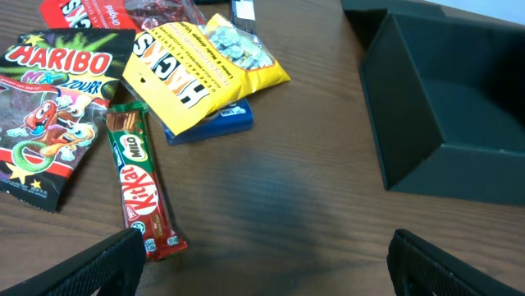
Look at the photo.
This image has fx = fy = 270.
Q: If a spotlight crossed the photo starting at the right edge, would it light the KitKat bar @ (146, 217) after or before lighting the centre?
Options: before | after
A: after
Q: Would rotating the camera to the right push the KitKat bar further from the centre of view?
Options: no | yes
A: yes
